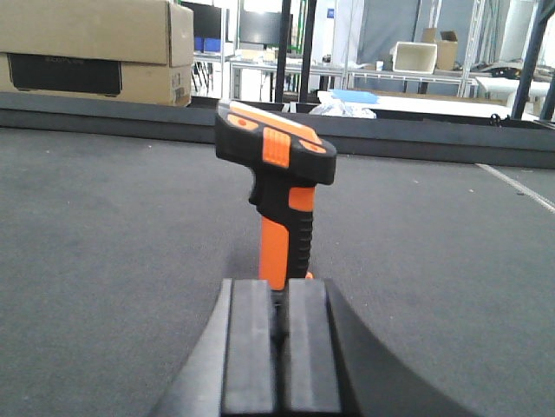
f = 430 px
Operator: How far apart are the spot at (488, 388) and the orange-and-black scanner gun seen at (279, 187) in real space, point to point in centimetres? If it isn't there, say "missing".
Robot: 21.9 centimetres
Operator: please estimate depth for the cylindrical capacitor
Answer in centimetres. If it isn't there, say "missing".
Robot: missing
